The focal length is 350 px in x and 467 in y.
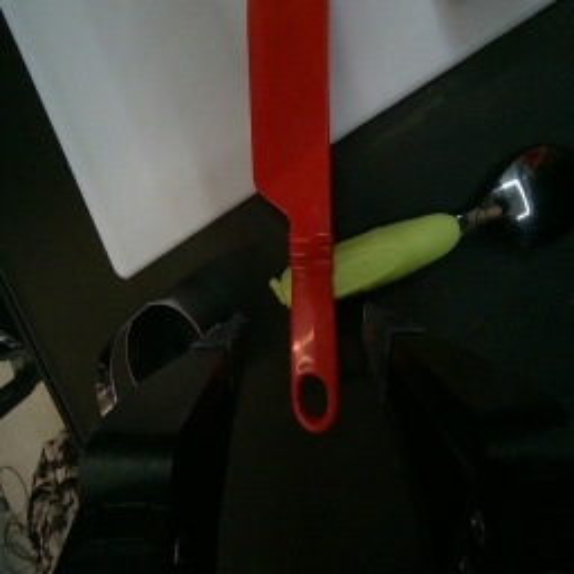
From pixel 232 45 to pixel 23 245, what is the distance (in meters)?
0.177

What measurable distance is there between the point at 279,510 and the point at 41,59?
241mm

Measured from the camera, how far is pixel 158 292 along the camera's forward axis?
0.683 feet

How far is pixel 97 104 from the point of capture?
0.621 feet

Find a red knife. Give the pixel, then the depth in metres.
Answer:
(292, 202), 0.151 metres

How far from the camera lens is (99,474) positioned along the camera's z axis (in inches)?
2.77

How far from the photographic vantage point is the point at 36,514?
1.254 metres

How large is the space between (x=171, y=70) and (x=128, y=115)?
0.104 ft

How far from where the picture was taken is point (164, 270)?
203mm

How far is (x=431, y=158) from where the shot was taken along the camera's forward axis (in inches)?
5.85

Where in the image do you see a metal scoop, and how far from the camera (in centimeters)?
[528,191], 13.7 centimeters

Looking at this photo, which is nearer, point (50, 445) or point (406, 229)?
point (406, 229)

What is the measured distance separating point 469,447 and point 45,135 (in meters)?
0.243

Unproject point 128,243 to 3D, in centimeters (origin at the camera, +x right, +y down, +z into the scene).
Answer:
(-9.2, -2.0, 20.4)

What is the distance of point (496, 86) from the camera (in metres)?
0.135

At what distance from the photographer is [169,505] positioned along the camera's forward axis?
0.070 m

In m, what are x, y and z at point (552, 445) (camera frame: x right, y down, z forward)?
(0.054, 0.024, 0.071)

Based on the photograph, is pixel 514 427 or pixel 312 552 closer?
pixel 514 427
